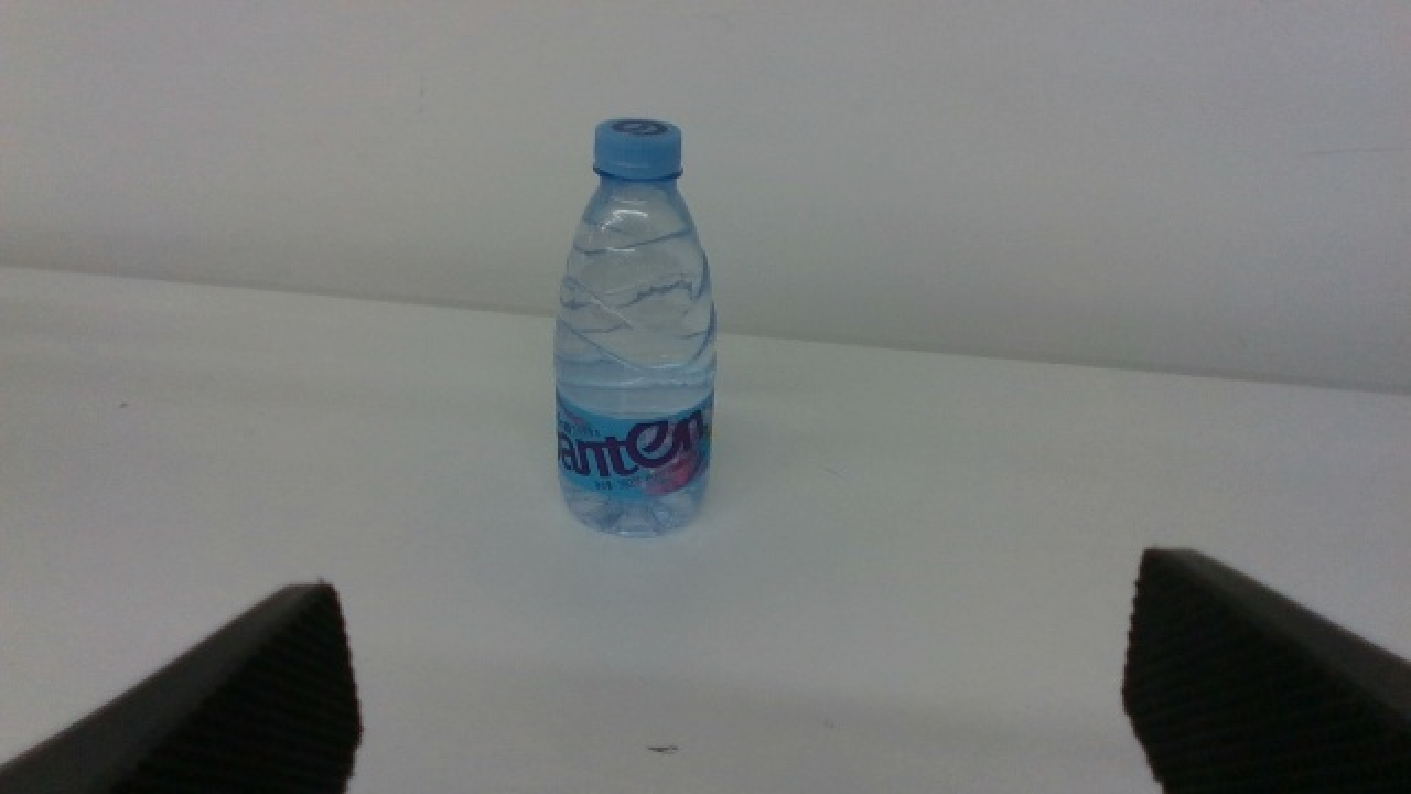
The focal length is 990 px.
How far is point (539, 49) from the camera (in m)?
0.563
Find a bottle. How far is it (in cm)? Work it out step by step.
Pixel: (633, 331)
Edges: (636, 120), (636, 534)
Apparent size = 534 - 120 = 414 px
Actual size: about 16.2 cm
Distance = focal length * actual size / apparent size = 990 * 16.2 / 414 = 38.7 cm
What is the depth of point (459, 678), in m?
0.337
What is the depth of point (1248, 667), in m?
0.097
